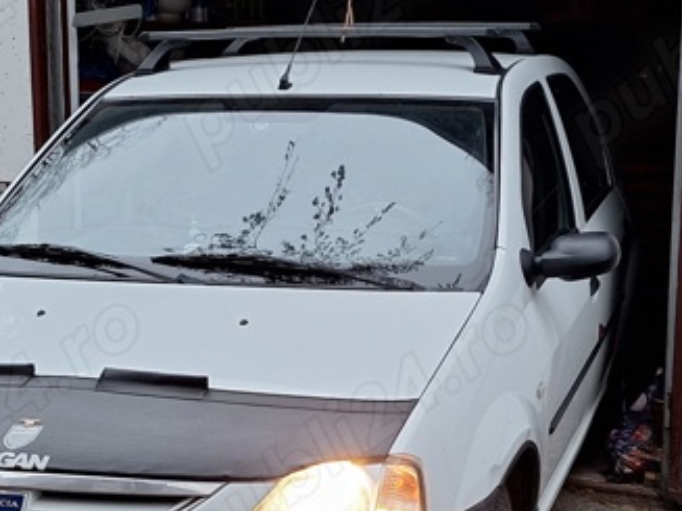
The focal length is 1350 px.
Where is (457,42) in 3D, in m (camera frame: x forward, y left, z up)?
(4.82, -0.42, 0.75)

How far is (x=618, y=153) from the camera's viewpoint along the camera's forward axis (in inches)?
331

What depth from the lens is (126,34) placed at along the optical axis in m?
7.12

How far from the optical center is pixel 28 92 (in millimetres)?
6395

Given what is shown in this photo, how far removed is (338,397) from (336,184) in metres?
1.14

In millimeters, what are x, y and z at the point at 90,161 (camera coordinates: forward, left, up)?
(4295, 789, 294)

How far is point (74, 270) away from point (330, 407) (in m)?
1.15

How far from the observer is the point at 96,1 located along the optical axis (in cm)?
680

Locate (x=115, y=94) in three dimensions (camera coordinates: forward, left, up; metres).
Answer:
(4.59, 0.76, 0.54)

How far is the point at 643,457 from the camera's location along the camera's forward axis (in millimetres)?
5735

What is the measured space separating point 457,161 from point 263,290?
822 millimetres

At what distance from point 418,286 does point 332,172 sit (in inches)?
23.8

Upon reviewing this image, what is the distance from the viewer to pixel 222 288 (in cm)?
355

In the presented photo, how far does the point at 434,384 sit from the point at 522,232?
1.00 meters

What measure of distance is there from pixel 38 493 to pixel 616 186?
3729 millimetres

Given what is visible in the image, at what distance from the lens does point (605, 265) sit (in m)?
3.82

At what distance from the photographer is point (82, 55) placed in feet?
22.2

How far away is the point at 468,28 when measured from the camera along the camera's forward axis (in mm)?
4759
